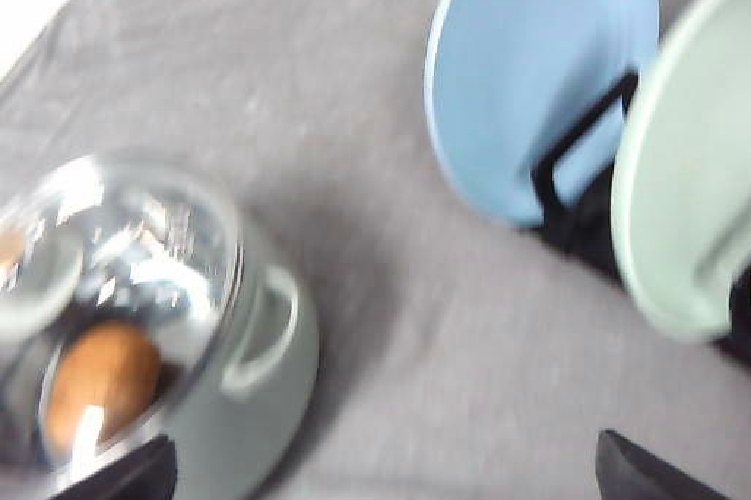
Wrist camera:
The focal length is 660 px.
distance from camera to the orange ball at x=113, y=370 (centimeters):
43.9
